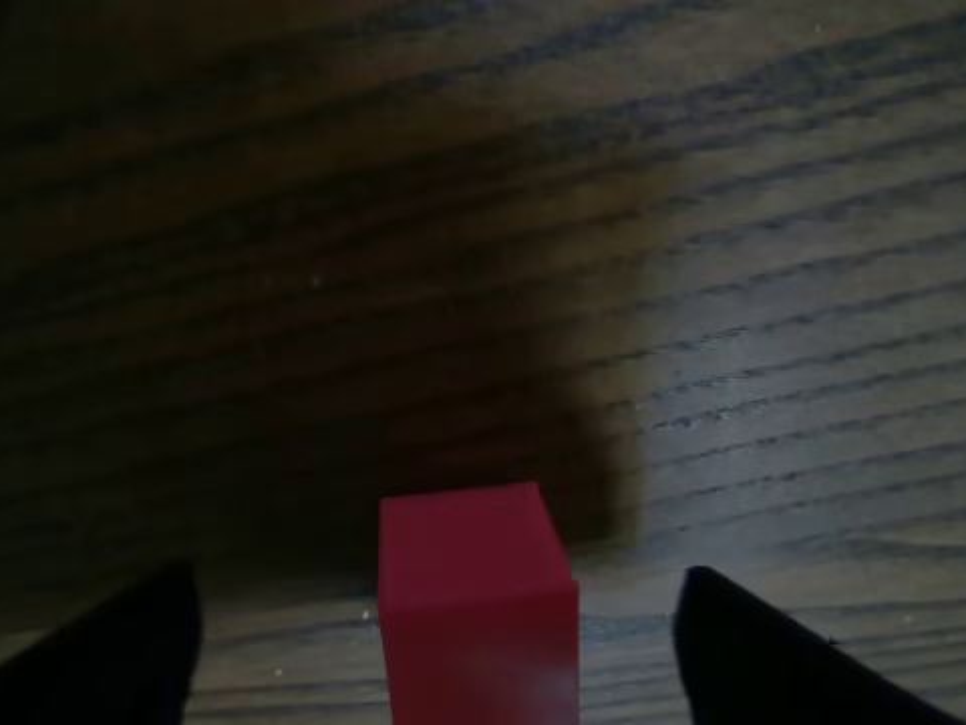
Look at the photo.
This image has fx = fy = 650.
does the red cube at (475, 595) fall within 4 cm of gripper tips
yes
